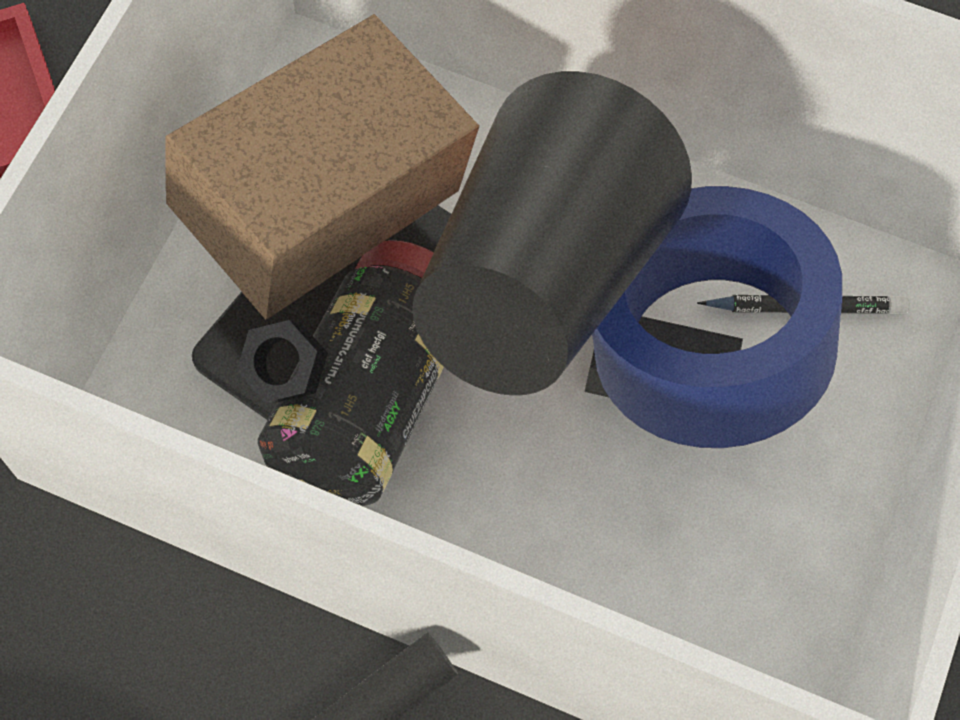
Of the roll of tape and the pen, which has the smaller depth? roll of tape
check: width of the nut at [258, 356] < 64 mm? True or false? true
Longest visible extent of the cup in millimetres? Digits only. 136
